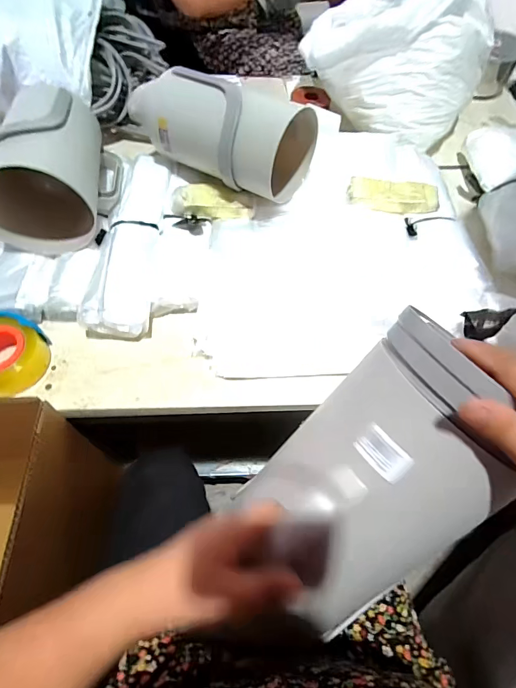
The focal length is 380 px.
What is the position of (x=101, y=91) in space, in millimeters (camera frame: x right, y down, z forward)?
(-327, -526, 798)

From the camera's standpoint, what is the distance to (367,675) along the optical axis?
0.259 metres

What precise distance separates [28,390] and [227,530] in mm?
427

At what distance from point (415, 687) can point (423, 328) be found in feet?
0.770

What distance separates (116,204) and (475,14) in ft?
2.663

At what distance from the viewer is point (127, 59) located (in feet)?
2.786

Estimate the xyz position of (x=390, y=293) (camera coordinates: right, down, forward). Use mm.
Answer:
(212, -81, 611)

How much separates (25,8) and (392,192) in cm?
77.9

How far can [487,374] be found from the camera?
9.50 inches

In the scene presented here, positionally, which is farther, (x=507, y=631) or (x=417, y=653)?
(x=507, y=631)

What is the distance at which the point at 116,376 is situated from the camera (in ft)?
1.906

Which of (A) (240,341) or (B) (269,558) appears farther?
(A) (240,341)

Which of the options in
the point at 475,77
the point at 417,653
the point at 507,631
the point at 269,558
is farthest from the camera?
the point at 475,77

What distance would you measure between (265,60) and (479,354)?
1248 millimetres

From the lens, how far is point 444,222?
717mm

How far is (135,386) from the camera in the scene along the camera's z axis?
570mm

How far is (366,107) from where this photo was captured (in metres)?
0.827

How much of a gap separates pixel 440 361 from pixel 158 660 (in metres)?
0.396

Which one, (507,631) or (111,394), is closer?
(111,394)

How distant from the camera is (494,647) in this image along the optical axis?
61.6cm

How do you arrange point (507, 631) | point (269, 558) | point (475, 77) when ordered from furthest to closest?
point (475, 77) > point (507, 631) > point (269, 558)

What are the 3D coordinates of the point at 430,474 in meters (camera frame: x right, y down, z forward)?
(0.119, 0.090, 0.264)

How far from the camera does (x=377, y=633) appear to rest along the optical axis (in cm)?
40.5
